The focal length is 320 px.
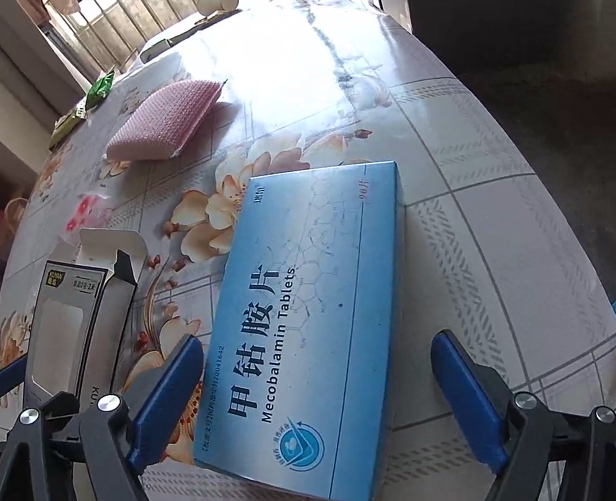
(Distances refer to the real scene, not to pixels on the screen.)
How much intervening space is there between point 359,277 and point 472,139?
0.381 feet

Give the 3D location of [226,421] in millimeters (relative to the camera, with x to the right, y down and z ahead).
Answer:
(-28, 59, 95)

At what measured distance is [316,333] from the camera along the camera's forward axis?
0.332 ft

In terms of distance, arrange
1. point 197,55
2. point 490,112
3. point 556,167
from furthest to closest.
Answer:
1. point 490,112
2. point 556,167
3. point 197,55

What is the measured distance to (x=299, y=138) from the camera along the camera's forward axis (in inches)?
7.84

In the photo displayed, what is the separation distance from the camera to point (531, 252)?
4.68 inches

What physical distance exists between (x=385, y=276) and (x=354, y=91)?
0.522 ft

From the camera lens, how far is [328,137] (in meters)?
0.19

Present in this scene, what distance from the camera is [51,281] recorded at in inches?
7.03

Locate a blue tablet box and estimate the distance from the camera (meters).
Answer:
(313, 325), 0.103 meters

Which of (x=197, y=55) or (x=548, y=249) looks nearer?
(x=548, y=249)

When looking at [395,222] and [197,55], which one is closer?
[395,222]

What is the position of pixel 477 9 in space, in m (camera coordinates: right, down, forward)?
(0.476, -0.689, 0.610)

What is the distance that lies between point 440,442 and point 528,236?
9.9cm

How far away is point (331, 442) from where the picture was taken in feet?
0.27

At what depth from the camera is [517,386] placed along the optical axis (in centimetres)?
9.8

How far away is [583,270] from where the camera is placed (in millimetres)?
106

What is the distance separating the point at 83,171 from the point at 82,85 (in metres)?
0.98
